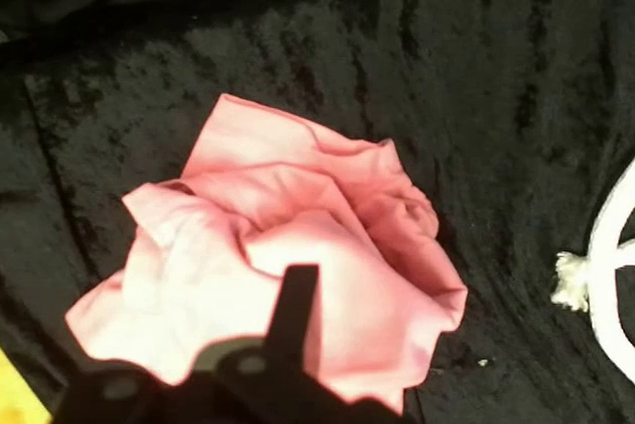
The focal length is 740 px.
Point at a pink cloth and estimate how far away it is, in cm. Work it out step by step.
Location: (291, 195)
Edge pixels: (136, 221), (462, 314)
Size in the image = √((462 - 136)² + (314 - 221)²) = 339 px
True size ≈ 16.2 cm
Distance = focal length × true size / size in the image = 740 × 16.2 / 339 = 35.4 cm
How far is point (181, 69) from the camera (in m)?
0.38
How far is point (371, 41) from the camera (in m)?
0.37
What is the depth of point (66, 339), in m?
0.44
